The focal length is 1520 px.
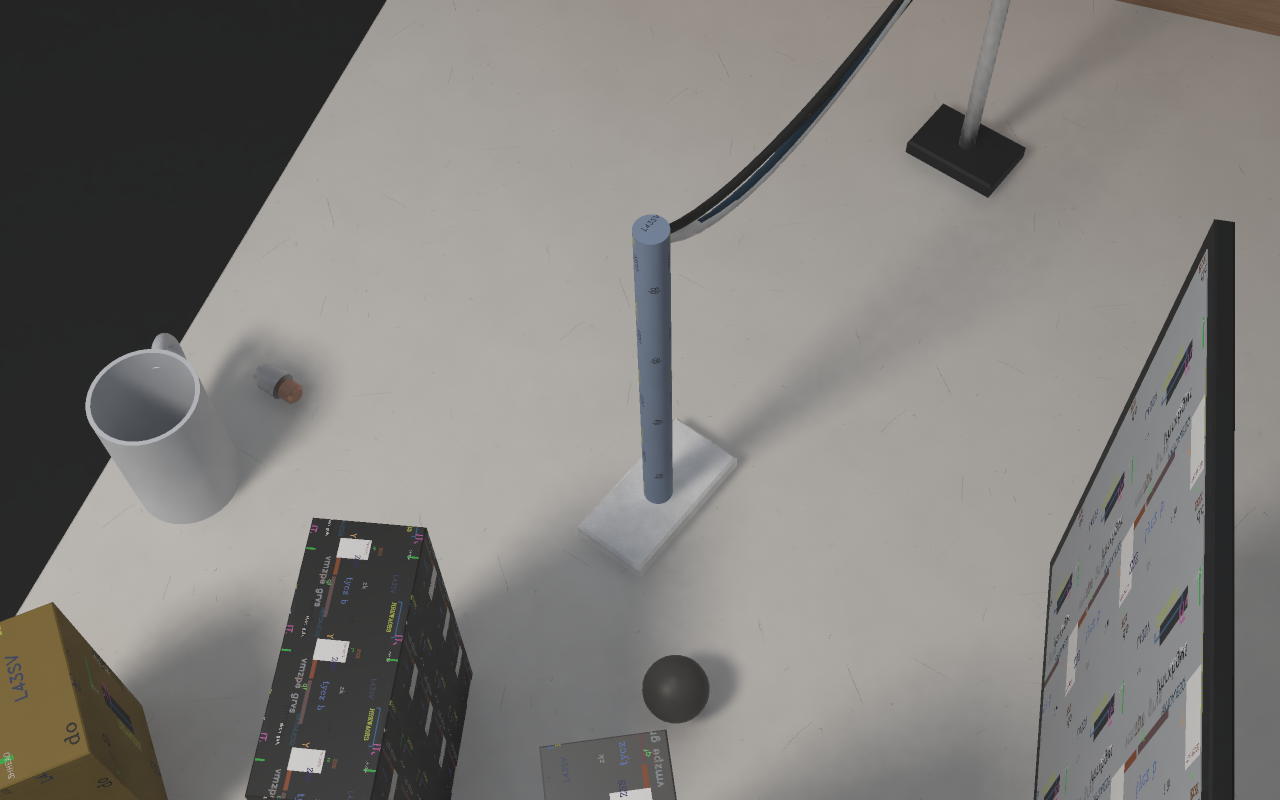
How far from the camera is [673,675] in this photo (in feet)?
3.112

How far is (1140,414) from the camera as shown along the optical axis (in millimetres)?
684

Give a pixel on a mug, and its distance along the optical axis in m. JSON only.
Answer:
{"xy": [177, 459], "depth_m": 0.993}

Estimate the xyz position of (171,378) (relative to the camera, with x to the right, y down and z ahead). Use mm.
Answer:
(-316, -15, 1030)

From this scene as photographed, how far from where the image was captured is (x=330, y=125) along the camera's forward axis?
1.249 meters

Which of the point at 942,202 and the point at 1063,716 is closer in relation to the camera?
the point at 1063,716

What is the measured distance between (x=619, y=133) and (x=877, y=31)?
1.208 feet

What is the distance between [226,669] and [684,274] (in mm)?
440

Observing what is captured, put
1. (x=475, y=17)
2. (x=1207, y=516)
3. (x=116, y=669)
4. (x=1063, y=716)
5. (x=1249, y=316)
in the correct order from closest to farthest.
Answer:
1. (x=1207, y=516)
2. (x=1063, y=716)
3. (x=116, y=669)
4. (x=1249, y=316)
5. (x=475, y=17)

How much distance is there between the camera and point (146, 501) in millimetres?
1041

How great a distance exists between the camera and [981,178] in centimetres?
118.5

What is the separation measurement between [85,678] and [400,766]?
0.199 meters

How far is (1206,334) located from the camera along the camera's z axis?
58.6 cm

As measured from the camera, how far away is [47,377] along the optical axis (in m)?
1.861

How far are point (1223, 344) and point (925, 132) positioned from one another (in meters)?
0.666

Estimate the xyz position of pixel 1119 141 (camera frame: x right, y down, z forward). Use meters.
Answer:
(0.384, -0.207, 1.220)

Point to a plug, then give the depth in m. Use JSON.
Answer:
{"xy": [277, 383], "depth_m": 1.097}

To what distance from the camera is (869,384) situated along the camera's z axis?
3.631ft

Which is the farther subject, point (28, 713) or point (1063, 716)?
point (28, 713)
